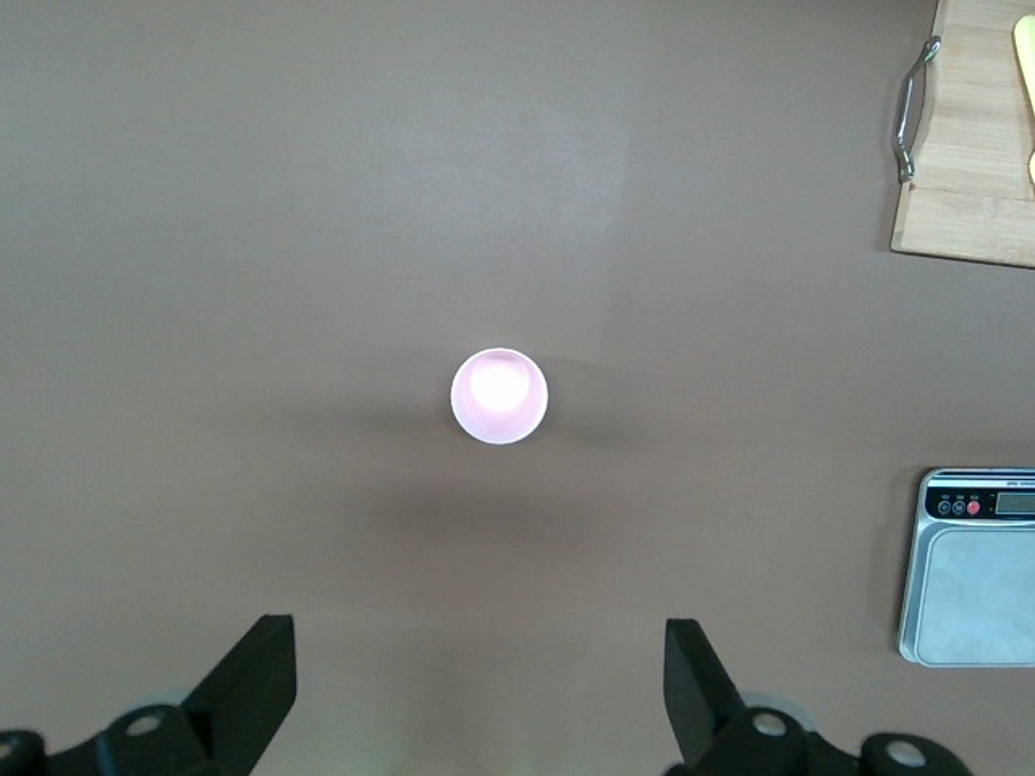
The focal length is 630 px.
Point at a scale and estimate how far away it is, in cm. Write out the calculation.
Location: (967, 607)
Endpoints: (967, 469), (967, 666)
Size in pixels = 666 − 469 = 197 px
Real size ≈ 20.1 cm
Distance from the camera = focal length × real size / size in pixels = 630 × 20.1 / 197 = 64.3 cm
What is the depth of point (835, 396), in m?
0.589
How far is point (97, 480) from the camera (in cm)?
56.4
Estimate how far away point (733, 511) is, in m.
0.605
